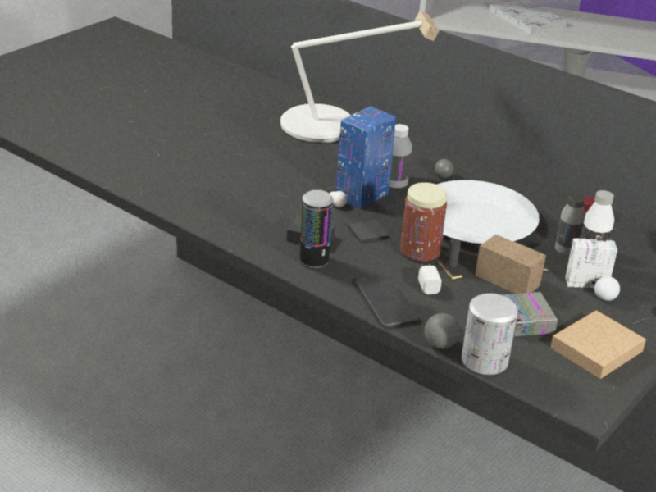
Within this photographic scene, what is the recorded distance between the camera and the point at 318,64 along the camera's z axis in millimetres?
2828

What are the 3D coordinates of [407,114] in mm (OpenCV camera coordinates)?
(196, -322, 2712)

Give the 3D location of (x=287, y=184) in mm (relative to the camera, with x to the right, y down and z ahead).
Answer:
(-81, -122, 2212)

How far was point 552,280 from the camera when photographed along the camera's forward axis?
6.491 feet

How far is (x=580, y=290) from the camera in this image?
1.955 meters

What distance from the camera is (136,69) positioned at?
2637mm

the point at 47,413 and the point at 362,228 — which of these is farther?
the point at 47,413

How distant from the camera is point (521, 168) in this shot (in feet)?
8.416

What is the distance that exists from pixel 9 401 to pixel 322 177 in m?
1.198

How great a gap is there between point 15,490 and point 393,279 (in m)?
1.237

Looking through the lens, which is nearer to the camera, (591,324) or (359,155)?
(591,324)

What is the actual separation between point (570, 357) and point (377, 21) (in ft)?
3.812

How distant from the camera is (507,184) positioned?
2266 mm

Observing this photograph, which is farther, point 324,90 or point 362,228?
point 324,90

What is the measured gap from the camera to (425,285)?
190.5 centimetres

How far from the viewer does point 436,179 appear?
7.427 ft

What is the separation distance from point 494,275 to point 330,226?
0.301 metres
